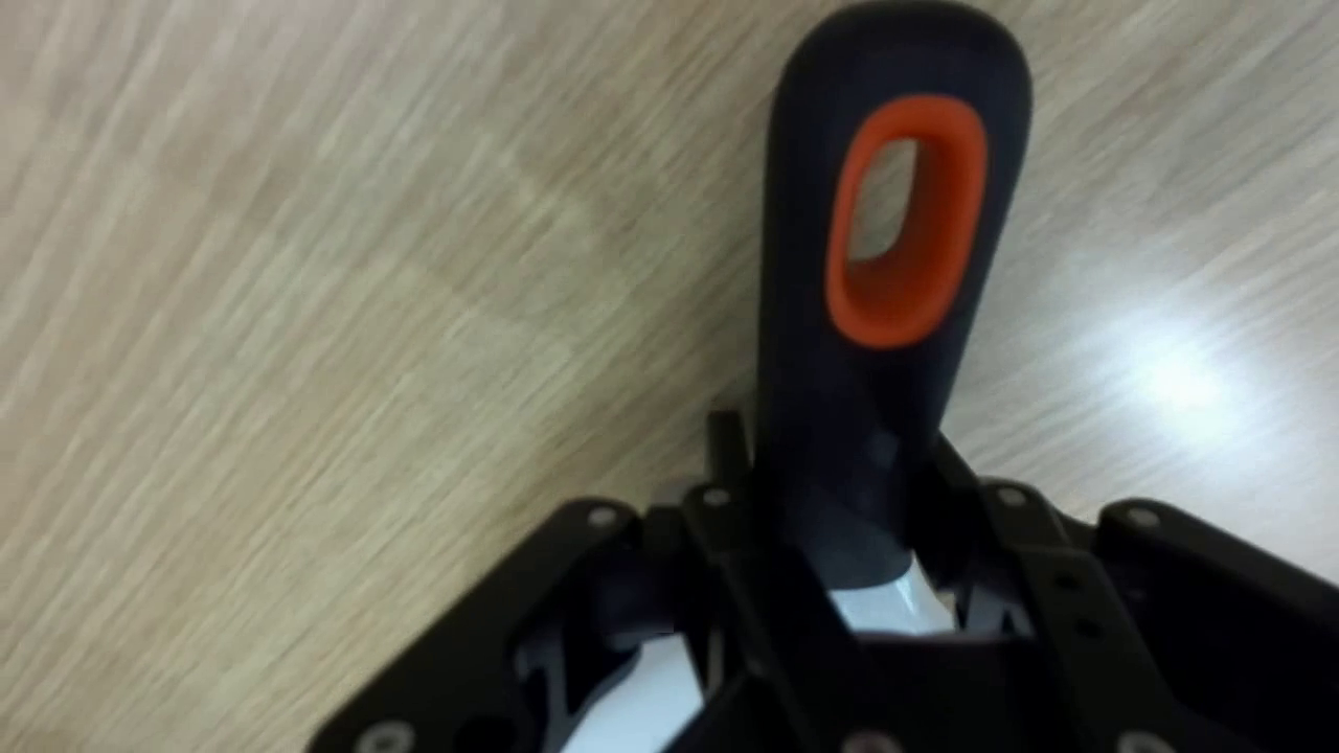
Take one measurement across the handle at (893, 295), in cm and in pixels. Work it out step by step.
Real size ≈ 3.6 cm
Edges: (763, 263), (973, 316)
Size in the image = √((973 - 763)² + (316 - 263)²) = 217 px
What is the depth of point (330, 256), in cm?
15.4
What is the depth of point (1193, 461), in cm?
18.8
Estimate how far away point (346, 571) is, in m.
0.206
